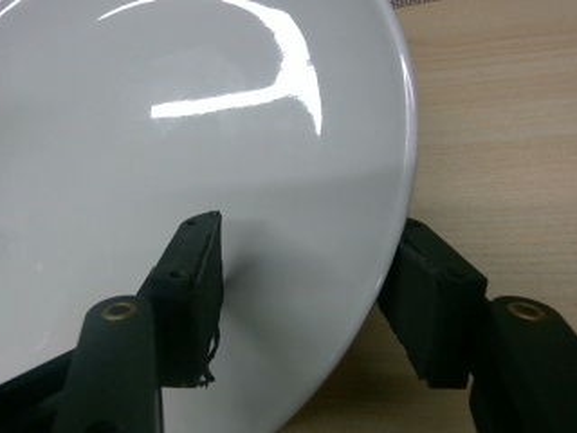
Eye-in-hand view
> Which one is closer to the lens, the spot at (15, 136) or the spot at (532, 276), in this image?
The spot at (532, 276) is closer to the camera.
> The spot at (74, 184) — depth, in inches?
That's 5.2 inches.
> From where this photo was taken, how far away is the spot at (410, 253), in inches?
Around 3.1 inches.
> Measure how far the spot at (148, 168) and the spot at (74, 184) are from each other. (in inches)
1.3 inches
